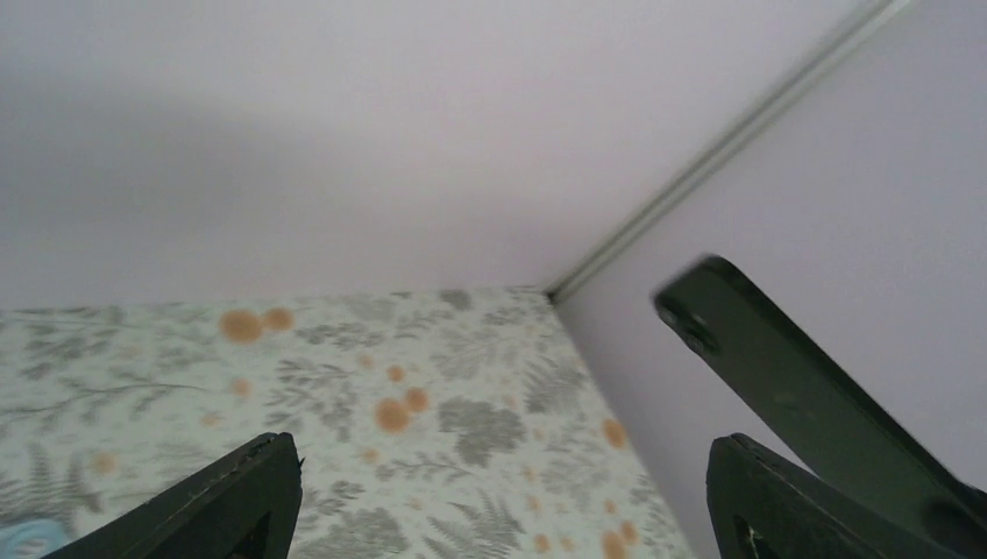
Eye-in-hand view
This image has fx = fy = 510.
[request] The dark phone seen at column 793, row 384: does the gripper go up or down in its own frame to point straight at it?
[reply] Down.
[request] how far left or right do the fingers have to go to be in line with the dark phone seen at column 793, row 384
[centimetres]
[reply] Right 11.9 centimetres.
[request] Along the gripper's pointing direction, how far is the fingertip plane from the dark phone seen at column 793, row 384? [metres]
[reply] Roughly 0.097 metres.
